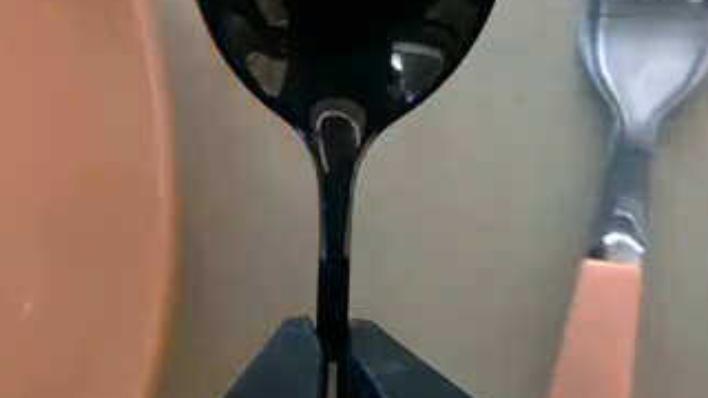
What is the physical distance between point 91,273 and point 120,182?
0.069 ft

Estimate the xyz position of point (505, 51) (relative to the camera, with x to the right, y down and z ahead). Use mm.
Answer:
(30, -29, 151)

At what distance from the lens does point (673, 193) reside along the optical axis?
0.143m

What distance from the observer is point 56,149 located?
0.157 meters

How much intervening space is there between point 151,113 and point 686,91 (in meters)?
0.106

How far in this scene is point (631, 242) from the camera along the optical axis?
13.9 centimetres

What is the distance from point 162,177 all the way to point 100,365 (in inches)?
1.71

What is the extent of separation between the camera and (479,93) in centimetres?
15.1

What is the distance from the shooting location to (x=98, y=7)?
0.158m

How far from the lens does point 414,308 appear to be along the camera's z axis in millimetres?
149

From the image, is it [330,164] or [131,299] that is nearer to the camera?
[330,164]

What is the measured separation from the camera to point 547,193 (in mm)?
147

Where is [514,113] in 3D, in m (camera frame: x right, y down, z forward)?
(0.031, -0.017, 0.149)

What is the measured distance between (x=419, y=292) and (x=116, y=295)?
0.213 ft

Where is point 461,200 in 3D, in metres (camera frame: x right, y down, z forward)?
(0.021, 0.000, 0.150)

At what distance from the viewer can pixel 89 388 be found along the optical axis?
0.497ft

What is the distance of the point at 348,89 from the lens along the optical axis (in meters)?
0.099

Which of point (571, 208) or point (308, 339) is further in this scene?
point (571, 208)

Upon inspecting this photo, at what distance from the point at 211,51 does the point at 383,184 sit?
4.9 centimetres

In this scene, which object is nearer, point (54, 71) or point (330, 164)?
point (330, 164)

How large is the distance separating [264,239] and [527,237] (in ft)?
0.178
